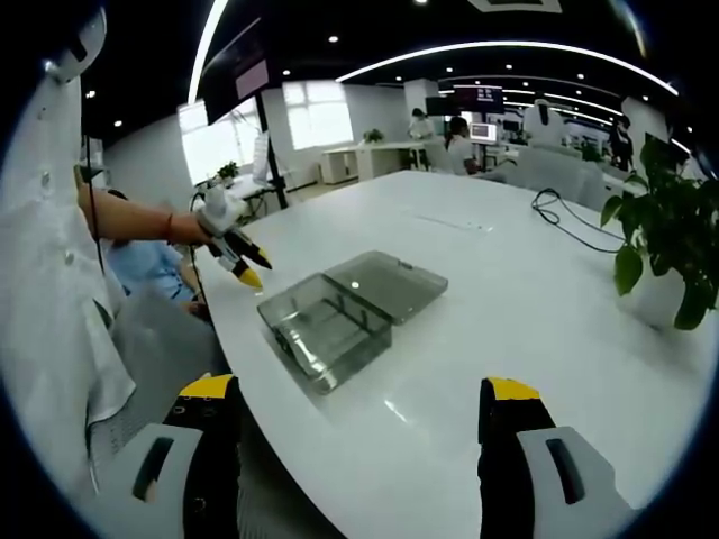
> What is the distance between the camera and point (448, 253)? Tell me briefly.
In this image, the depth of point (448, 253) is roughly 17.9 inches.
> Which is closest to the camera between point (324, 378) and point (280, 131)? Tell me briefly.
Depth-wise, of point (324, 378) and point (280, 131), the nearer is point (324, 378).
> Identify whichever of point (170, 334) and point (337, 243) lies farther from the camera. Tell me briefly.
Measured from the camera, the farther of point (170, 334) and point (337, 243) is point (337, 243).
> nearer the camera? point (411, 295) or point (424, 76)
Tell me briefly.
Of point (411, 295) and point (424, 76), the camera is closer to point (411, 295).
